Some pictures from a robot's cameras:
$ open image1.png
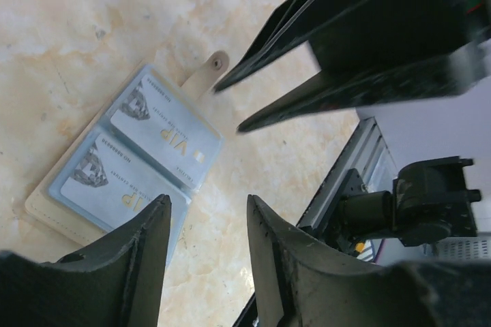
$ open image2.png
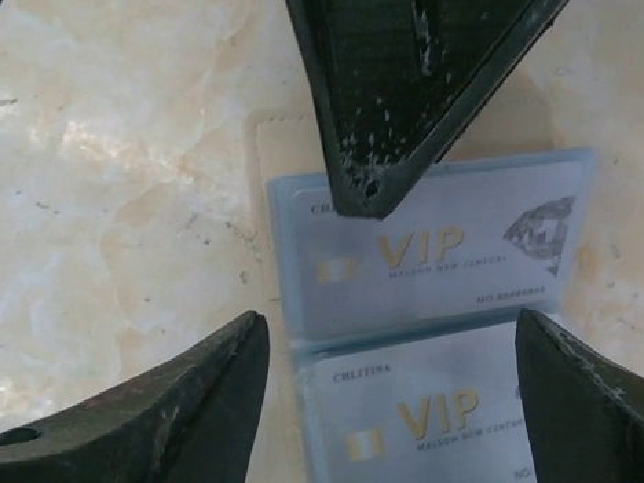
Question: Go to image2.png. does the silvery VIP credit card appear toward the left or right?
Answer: right

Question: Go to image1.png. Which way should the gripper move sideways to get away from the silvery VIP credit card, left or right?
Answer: right

